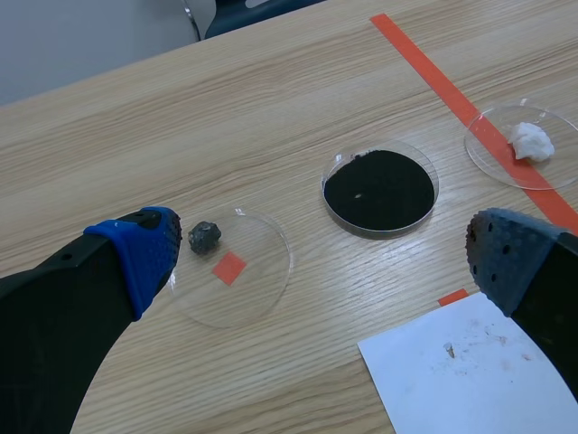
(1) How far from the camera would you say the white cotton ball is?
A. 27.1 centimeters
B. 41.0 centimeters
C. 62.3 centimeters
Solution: A.
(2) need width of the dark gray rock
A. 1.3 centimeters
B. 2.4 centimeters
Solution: B.
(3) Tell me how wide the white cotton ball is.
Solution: 2.5 centimeters
